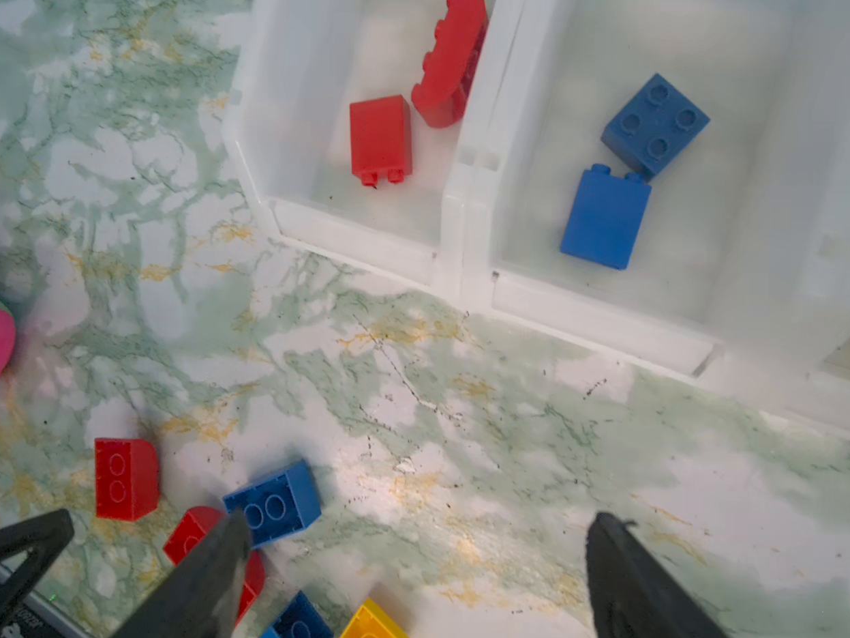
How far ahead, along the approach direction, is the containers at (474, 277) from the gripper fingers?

12.5 cm

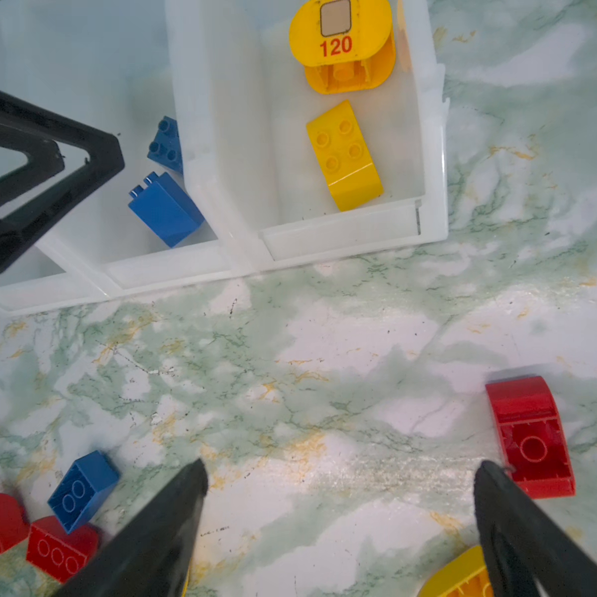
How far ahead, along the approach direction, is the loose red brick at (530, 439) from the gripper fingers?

6.8 cm

